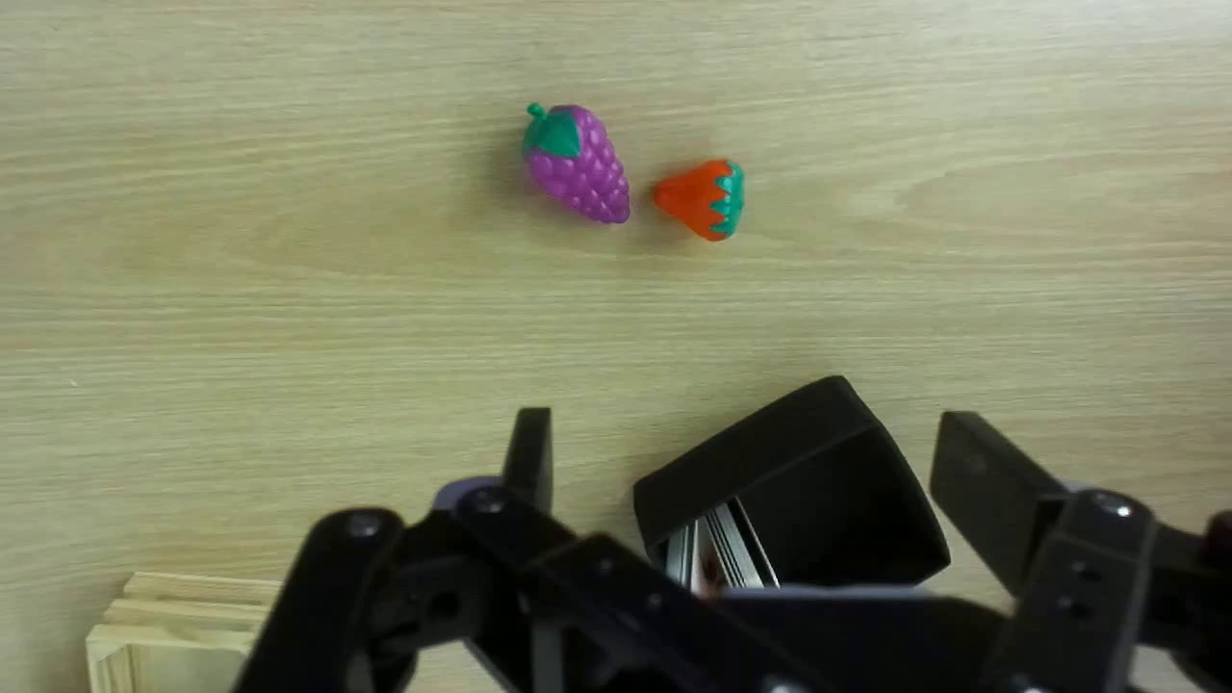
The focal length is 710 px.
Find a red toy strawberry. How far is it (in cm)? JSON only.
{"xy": [704, 200], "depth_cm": 38.6}
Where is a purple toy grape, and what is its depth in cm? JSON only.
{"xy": [581, 168], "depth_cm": 36.8}
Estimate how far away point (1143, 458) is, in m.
0.536
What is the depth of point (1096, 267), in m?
0.466
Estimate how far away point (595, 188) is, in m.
0.379
